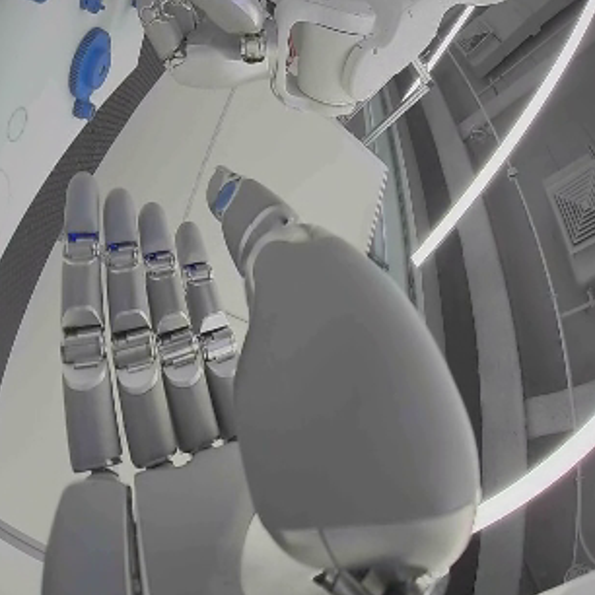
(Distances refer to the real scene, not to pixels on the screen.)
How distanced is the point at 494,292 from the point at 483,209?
57.1 cm

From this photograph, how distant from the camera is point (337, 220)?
4.318 feet

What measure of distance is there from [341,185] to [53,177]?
3.978ft

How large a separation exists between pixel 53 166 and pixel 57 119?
0.052m

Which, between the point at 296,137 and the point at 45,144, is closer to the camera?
the point at 45,144

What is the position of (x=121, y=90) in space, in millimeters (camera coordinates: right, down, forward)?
(-273, -264, 303)

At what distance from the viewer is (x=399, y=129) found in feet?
8.640

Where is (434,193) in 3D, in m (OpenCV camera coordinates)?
(1.355, -0.792, 2.320)

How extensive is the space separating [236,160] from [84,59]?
3.585 ft

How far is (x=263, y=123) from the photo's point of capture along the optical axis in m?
1.156

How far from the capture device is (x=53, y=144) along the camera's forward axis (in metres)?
0.181

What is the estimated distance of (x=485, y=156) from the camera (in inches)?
76.53

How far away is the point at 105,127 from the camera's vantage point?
312 millimetres

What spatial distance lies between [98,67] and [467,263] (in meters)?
2.484

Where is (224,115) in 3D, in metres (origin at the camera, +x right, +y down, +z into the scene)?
(-0.356, -0.739, 1.168)

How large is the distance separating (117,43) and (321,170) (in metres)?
1.077

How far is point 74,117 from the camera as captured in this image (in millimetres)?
202

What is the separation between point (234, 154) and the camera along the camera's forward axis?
1.189 m

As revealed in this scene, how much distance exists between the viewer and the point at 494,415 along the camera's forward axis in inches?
65.96
